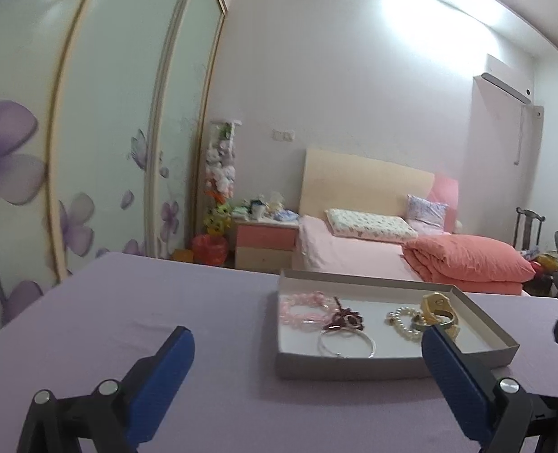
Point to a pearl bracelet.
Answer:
(404, 324)

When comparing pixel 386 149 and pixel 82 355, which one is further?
pixel 386 149

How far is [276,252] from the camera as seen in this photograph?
2.04m

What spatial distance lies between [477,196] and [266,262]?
218.3 centimetres

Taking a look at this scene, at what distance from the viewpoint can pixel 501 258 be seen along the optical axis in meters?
1.10

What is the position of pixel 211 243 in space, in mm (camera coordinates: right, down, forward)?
(-503, 121, 2021)

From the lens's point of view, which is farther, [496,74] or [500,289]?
[496,74]

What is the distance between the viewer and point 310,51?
2.02m

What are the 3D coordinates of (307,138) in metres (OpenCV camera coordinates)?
(0.222, -0.726, 2.196)

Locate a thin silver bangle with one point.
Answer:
[345,346]

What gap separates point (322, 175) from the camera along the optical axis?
7.211ft

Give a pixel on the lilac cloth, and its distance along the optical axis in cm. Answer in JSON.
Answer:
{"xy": [130, 333], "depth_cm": 27.8}

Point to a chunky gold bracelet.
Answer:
(438, 310)

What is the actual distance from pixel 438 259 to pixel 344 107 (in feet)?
4.96

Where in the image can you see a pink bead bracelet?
[303,308]

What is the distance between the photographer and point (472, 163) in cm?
220.3

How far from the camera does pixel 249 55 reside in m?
2.02

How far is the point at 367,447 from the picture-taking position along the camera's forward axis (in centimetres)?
16.3

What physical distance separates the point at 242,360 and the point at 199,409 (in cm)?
8.0

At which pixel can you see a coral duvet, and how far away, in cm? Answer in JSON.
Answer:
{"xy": [467, 258], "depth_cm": 111.2}

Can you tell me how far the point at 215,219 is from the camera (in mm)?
2114

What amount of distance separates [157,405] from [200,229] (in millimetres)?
2288

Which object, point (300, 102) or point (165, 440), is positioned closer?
point (165, 440)
